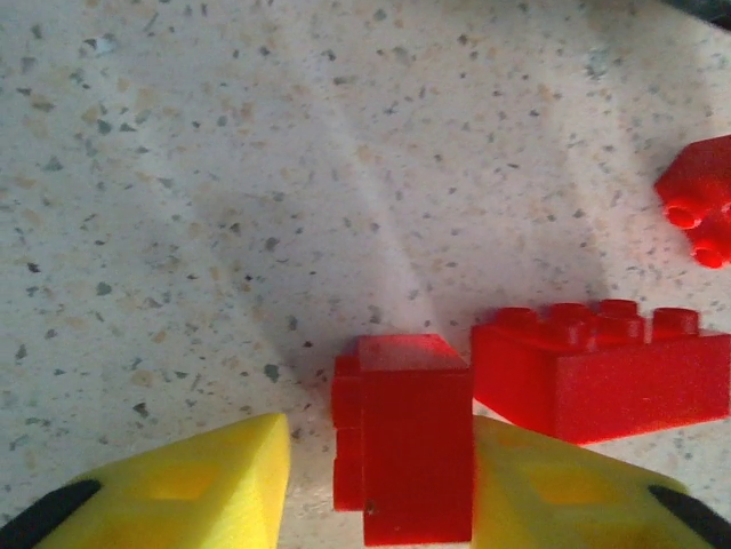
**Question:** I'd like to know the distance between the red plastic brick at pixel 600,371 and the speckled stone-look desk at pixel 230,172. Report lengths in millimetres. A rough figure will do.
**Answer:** Best guess: 86 millimetres.

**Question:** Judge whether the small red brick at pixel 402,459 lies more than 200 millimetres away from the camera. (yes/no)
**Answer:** No

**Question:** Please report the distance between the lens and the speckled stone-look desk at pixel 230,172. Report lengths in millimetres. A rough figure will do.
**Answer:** The camera is 95 millimetres from the speckled stone-look desk at pixel 230,172.

